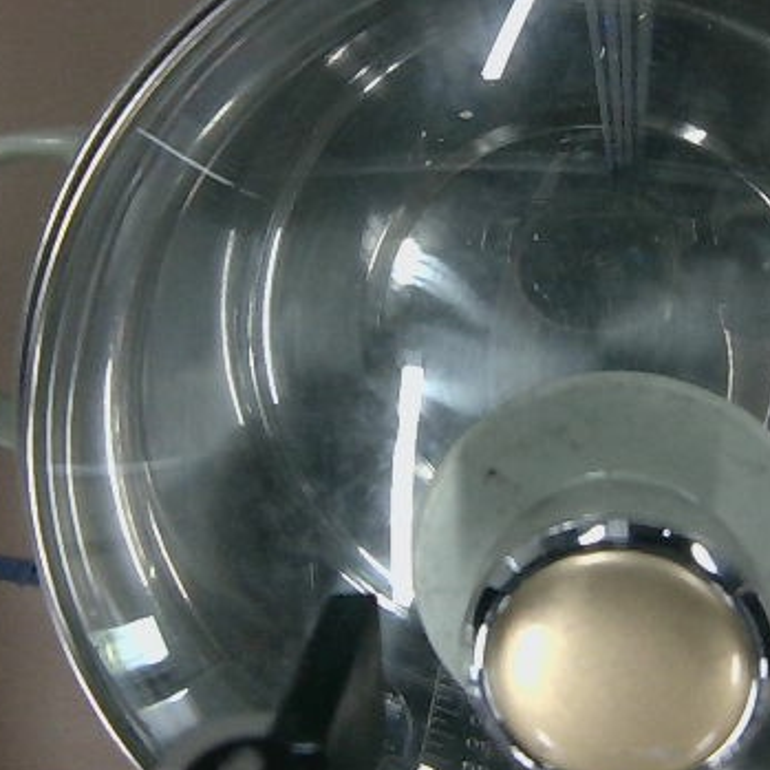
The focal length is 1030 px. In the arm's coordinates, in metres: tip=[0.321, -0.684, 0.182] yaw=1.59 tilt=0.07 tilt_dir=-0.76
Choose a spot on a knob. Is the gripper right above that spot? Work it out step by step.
Knob: pixel (621, 671)
Spot straight below the gripper: (611, 631)
Offset right in the image ~ 0.001 m
Offset up in the image ~ 0.003 m
Image right, in the arm's axes = (cos(yaw), sin(yaw)) = (cos(1.59), sin(1.59)) = (-0.019, 1.000)
Image up, in the arm's axes = (-sin(yaw), cos(yaw)) = (-1.000, -0.019)
Move = offset right * image right + offset up * image up = 0.001 * (-0.019, 1.000) + 0.003 * (-1.000, -0.019) = (-0.003, 0.001) m
New position = tip + move = (0.321, -0.684) + (-0.003, 0.001) = (0.318, -0.683) m
Distance to move = sqrt((-0.003)**2 + 0.001**2) = 0.003 m
Lined up (within 0.02 m)? 0.003 < 0.02, so yes
